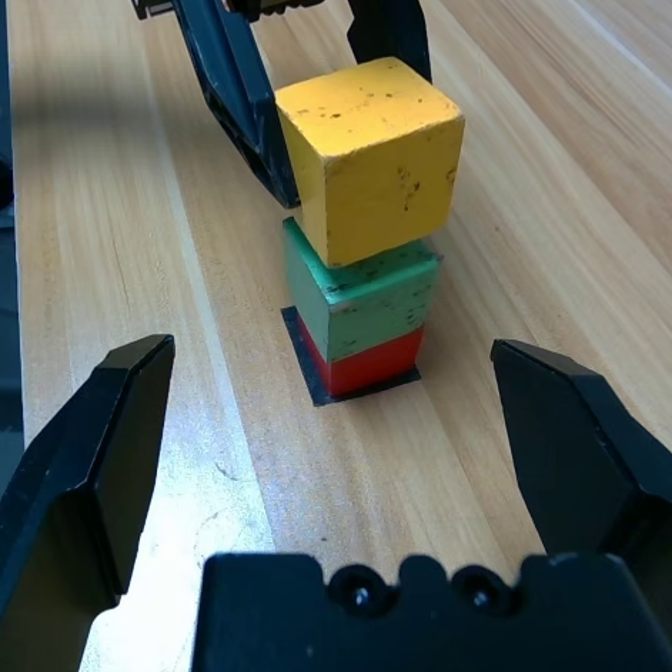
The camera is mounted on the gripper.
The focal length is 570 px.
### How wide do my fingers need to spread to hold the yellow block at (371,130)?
49 mm

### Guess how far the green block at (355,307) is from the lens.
192 mm

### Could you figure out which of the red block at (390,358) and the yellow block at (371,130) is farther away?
the red block

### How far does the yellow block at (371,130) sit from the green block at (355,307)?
61 mm

